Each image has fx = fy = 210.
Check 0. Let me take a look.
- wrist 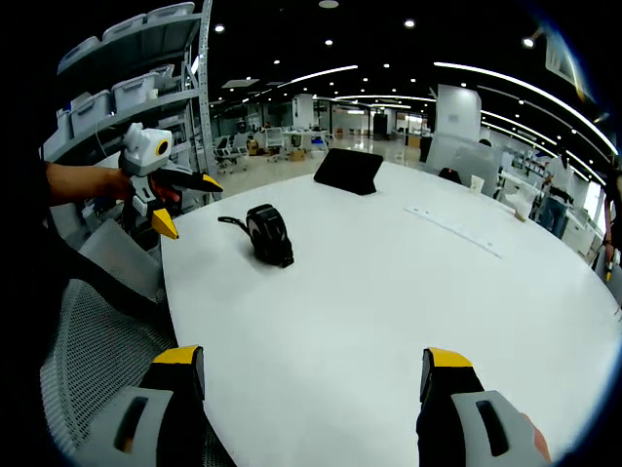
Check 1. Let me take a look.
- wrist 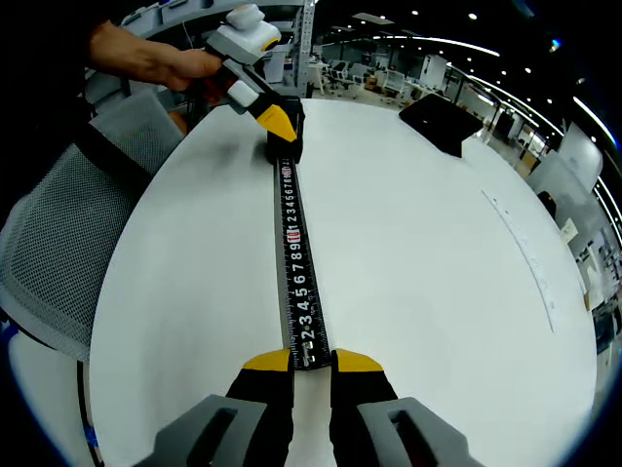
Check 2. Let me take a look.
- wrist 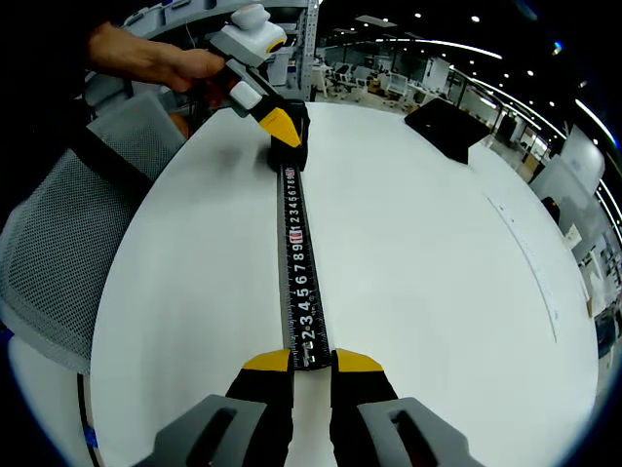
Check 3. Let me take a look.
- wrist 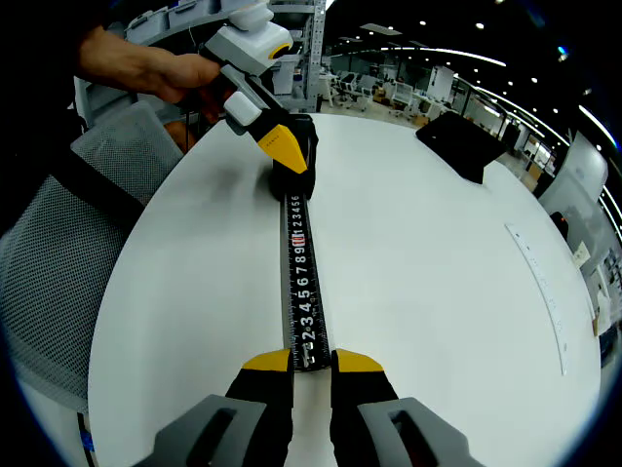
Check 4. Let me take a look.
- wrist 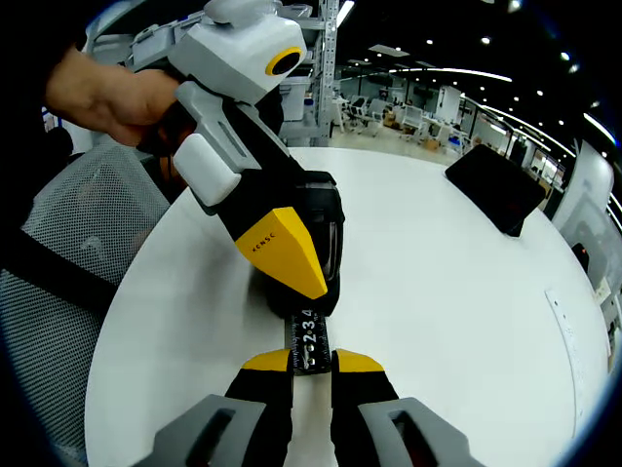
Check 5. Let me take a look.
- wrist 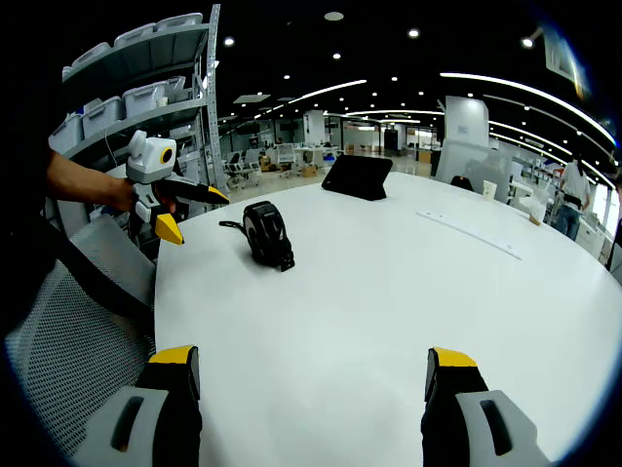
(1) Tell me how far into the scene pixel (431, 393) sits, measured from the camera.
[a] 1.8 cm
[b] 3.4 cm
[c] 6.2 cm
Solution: c
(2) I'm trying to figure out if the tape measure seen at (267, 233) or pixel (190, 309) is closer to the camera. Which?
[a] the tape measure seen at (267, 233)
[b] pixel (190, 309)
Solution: b
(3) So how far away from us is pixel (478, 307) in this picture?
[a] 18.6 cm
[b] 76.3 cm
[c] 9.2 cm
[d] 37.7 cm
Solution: a
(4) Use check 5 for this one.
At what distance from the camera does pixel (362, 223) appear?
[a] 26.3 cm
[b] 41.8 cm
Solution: b
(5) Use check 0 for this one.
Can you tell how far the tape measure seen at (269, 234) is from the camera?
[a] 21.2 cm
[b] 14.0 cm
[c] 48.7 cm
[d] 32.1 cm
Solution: d
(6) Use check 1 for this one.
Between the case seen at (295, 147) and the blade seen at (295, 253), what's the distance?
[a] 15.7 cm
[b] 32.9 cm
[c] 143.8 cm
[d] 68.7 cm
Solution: a
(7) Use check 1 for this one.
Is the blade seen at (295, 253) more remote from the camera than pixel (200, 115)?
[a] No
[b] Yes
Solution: a
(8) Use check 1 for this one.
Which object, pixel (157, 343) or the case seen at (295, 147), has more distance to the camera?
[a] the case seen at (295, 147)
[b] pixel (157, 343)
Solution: a
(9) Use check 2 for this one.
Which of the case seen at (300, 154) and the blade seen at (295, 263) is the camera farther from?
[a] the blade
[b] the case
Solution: b
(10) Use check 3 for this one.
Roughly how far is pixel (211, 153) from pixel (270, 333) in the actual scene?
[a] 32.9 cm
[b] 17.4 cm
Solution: a
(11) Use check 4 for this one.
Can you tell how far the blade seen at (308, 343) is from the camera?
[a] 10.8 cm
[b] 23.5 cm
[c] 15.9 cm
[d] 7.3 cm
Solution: a
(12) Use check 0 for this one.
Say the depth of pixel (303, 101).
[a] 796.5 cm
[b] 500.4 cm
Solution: b
